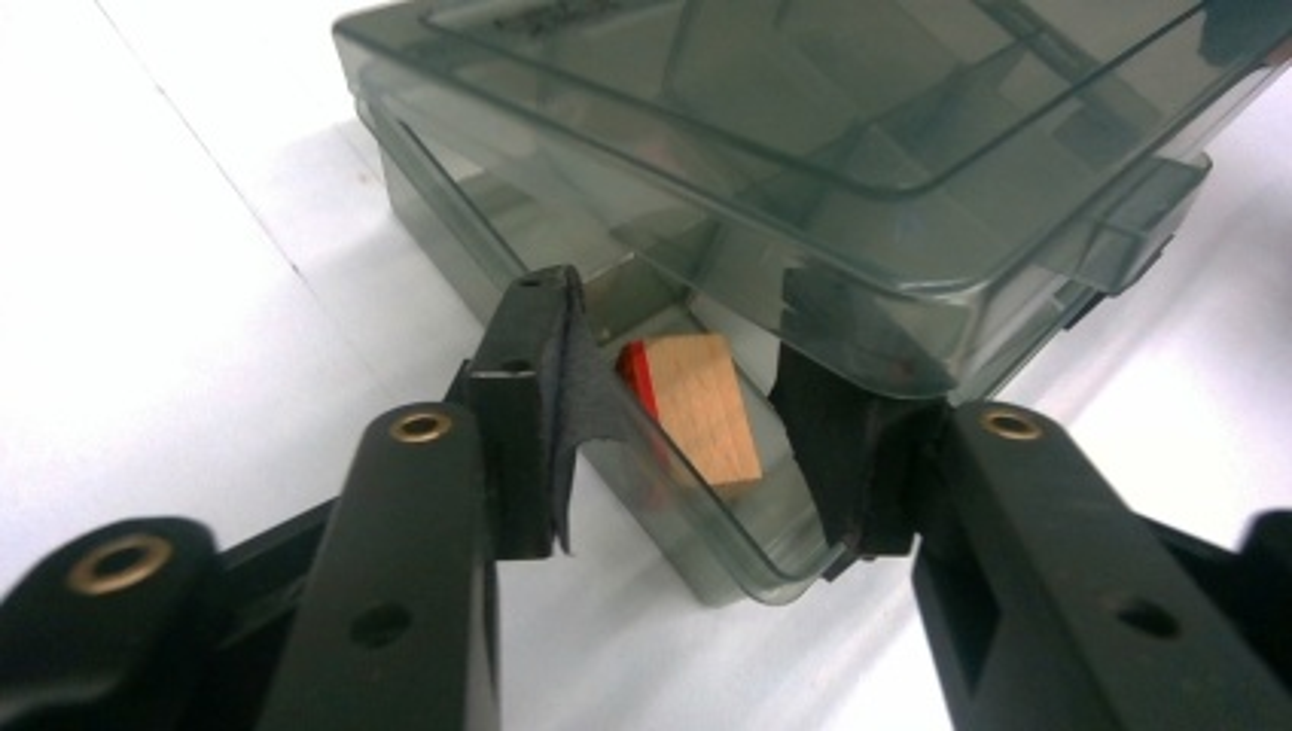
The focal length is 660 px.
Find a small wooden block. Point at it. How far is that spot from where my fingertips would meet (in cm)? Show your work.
Where the fingertips would meet: at (676, 337), depth ≈ 10.8 cm
Small wooden block: at (674, 370), depth ≈ 14.7 cm
Ahead = object depth - fingertip depth = 14.7 - 10.8 = 3.9 cm
Right of the fingertips ≈ 0.2 cm
Down from the fingertips ≈ 0.5 cm
Straight-line distance = √(ahead² + right² + down²) = √(3.9² + 0.2² + 0.5²) = 3.9 cm
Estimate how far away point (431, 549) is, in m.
0.059
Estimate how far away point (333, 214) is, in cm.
16.4
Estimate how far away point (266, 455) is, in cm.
13.5
